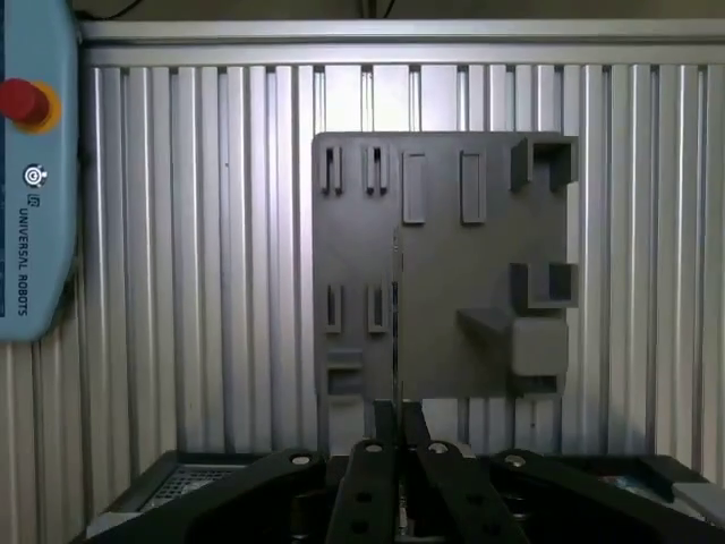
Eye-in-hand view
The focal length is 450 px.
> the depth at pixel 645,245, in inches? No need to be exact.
15 in
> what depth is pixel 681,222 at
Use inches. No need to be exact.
15 in
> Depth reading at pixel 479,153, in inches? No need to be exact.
14 in
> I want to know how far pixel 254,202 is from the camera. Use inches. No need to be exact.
14 in
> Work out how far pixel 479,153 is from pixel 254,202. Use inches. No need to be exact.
7 in
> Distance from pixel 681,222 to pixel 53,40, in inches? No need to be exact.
20 in
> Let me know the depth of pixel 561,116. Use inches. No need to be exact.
15 in
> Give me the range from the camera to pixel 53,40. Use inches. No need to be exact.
13 in
